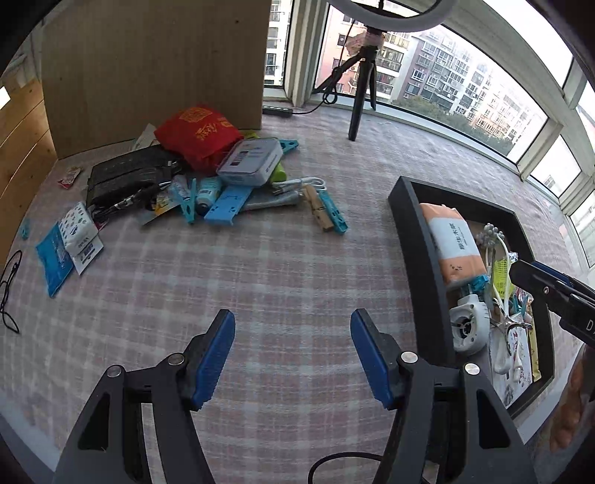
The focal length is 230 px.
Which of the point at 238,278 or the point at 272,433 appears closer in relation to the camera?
the point at 272,433

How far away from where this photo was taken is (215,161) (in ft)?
0.88

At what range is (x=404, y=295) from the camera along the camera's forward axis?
0.24m

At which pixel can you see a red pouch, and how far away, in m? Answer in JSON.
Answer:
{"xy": [199, 136], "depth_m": 0.250}

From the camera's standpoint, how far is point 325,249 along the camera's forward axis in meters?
0.26

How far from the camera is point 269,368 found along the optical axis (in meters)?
0.19

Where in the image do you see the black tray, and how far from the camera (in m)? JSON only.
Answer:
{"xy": [417, 238], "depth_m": 0.237}

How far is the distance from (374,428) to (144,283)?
28.6 cm

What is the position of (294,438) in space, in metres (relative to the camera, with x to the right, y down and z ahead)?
(0.000, 0.170, 0.158)

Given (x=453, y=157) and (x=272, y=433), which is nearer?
(x=272, y=433)

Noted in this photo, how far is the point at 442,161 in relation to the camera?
1.329 ft

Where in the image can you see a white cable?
(301, 183)

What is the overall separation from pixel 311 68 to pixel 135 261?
0.46 metres

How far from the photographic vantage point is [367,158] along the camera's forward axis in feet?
1.17

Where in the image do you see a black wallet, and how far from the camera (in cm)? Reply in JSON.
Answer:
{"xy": [126, 177], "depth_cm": 23.5}

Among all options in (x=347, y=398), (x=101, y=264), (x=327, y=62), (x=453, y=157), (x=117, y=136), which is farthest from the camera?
(x=453, y=157)

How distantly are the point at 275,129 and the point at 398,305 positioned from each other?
0.35 metres

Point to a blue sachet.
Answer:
[54, 257]

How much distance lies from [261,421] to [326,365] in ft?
0.27

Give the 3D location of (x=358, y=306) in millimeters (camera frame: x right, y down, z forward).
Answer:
(68, 57, 229)

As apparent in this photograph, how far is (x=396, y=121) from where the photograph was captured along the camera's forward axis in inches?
18.05

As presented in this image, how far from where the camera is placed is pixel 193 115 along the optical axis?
256 mm

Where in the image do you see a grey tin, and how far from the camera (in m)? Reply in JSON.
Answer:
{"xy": [251, 160], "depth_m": 0.254}
